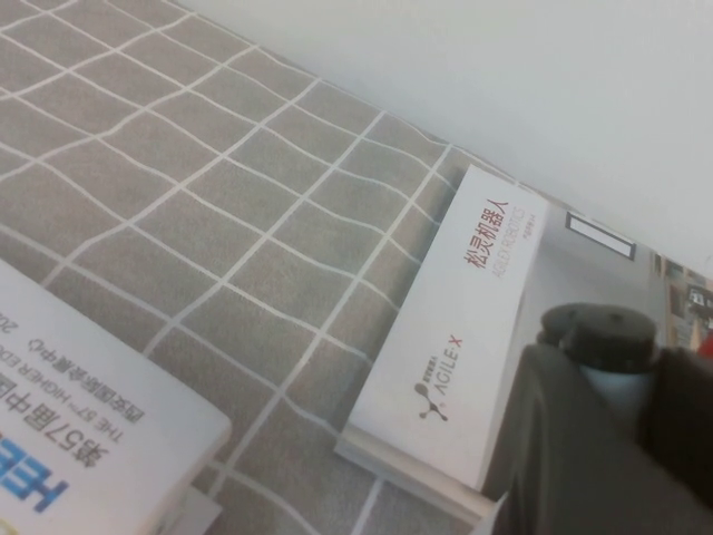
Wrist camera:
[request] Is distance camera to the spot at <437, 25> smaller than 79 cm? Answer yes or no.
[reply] yes
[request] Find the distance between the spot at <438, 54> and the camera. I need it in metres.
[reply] 0.41 m
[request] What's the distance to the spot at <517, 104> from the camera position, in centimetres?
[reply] 41 cm
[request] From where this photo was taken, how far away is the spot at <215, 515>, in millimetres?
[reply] 209 mm
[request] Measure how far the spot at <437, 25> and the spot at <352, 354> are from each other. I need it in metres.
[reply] 0.23 m
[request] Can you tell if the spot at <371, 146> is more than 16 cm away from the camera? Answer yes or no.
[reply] yes
